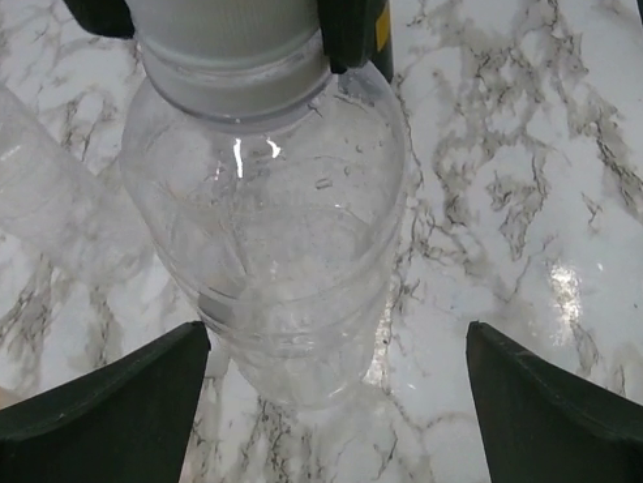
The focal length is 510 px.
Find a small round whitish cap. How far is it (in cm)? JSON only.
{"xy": [218, 13], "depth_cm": 6.2}
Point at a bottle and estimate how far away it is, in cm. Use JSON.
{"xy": [1, 163], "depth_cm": 27.0}
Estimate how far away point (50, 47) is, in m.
0.531
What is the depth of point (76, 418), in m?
0.082
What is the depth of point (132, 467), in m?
0.102
